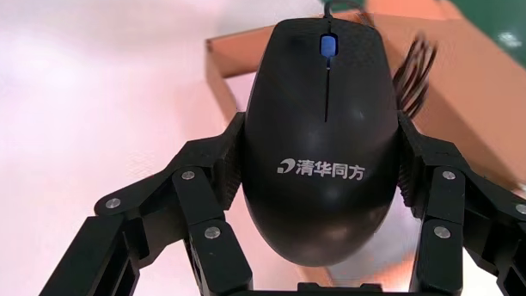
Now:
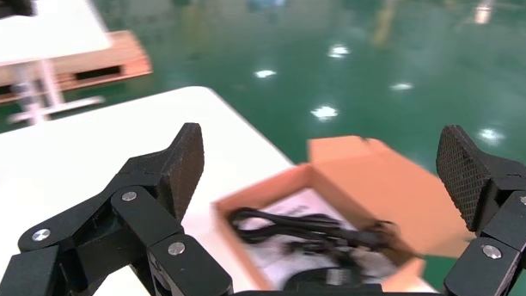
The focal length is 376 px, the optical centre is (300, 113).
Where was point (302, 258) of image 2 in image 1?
hidden
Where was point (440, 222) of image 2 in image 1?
out of view
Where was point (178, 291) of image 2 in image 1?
on the gripper
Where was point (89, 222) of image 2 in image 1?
on the gripper
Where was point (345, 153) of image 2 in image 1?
[412, 11]
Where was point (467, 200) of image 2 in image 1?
on the gripper
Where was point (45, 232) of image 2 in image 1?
on the gripper
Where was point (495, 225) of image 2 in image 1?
on the gripper
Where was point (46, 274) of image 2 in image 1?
on the gripper
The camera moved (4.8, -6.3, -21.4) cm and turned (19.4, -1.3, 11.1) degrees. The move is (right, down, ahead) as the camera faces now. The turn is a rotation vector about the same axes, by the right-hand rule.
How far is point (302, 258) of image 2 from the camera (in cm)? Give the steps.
Match in image 1: hidden, so can't triangulate
Estimated depth ≈ 50.2 cm
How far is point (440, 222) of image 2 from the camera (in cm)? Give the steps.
Match in image 1: out of view, so can't triangulate
Estimated depth ≈ 53.0 cm
